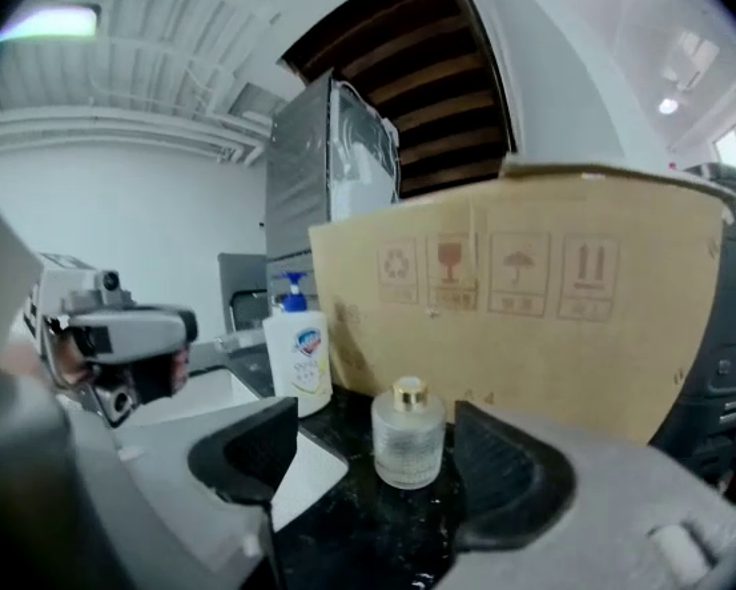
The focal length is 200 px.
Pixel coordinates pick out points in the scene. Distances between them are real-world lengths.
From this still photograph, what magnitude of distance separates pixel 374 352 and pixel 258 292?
2.074m

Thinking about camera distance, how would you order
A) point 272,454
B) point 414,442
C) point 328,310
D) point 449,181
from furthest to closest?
point 449,181, point 328,310, point 414,442, point 272,454

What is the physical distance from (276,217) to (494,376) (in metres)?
1.009

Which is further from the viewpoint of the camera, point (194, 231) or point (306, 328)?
point (194, 231)

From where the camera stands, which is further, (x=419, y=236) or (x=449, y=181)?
(x=449, y=181)

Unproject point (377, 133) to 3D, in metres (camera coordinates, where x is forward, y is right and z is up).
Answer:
(0.883, 0.041, 0.835)

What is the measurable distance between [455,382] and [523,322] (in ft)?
0.332

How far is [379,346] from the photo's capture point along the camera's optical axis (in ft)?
0.873

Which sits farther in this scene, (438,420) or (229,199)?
(229,199)

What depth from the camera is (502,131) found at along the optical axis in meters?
1.084

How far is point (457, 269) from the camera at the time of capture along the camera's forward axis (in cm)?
17.7

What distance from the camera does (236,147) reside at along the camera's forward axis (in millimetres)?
1679

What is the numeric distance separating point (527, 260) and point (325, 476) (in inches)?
11.66

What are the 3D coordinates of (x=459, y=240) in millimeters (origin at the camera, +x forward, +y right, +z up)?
(168, 82, 50)

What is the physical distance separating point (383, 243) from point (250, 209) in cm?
252.5

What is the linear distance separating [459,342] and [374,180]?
0.818 metres

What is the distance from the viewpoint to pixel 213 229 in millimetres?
1807

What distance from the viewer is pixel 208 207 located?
1.746m

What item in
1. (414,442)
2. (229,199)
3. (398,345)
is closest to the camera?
(414,442)

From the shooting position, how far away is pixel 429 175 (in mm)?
1738

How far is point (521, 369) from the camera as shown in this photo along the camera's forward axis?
0.158m

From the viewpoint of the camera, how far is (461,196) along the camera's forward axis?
15.7 cm

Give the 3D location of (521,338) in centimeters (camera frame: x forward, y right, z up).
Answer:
(15.4, 13.9, -4.0)
